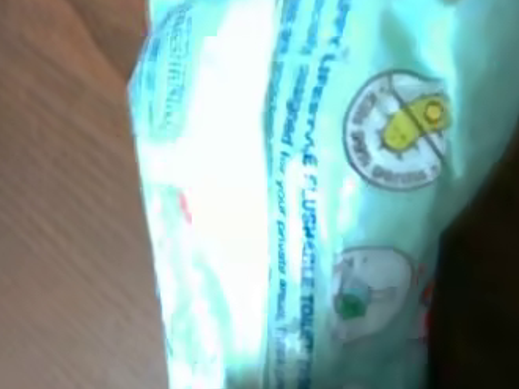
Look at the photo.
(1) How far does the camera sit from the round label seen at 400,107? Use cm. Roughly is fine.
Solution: Maybe 6 cm.
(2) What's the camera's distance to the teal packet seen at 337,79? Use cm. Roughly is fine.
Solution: 6 cm, roughly.
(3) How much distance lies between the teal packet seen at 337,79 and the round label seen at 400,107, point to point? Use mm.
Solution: Roughly 8 mm in a straight line.
